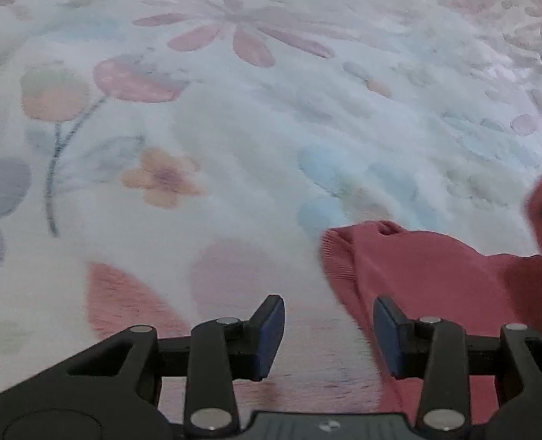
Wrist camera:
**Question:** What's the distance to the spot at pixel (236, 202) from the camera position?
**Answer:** Maybe 12.3 inches.

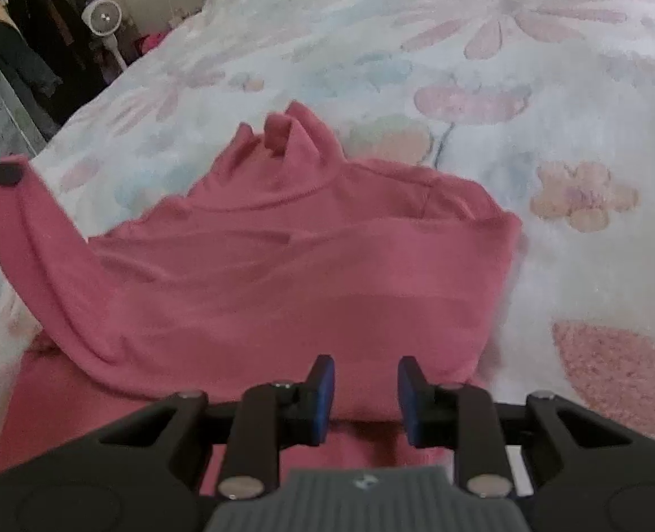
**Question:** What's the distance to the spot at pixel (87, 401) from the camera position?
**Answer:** Maybe 9.9 inches.

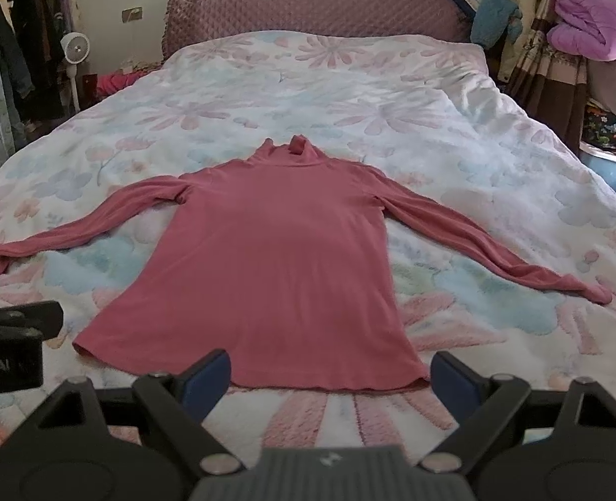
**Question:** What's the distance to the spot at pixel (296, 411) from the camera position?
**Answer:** Maybe 12.3 inches.

